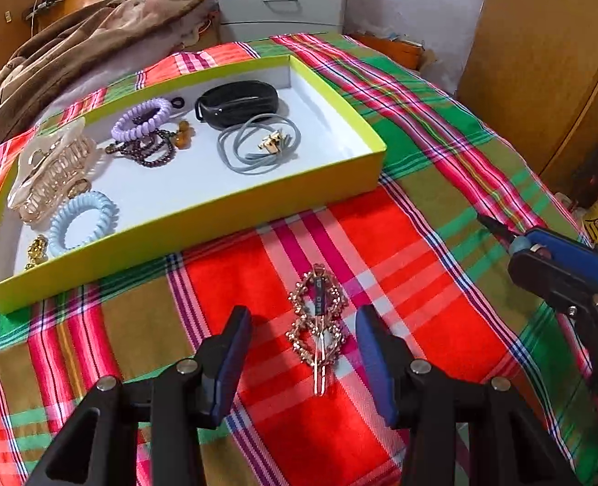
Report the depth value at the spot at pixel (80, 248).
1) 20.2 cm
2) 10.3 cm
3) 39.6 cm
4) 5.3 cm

2

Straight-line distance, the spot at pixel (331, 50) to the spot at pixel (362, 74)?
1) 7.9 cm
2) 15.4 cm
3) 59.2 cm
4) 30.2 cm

1

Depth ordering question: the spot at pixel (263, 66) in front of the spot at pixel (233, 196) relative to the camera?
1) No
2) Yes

1

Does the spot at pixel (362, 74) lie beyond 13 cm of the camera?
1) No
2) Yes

2

